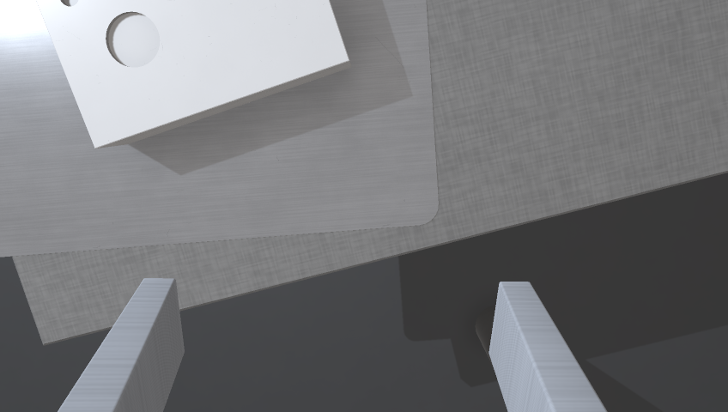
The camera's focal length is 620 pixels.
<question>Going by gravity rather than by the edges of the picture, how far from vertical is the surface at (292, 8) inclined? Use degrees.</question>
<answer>90</answer>
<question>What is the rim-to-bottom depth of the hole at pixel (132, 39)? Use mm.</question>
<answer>4</answer>
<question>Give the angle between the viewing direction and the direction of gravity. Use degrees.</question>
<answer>9</answer>
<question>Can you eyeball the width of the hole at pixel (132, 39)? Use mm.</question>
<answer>34</answer>
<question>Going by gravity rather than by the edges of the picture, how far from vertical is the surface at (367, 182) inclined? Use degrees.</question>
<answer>90</answer>
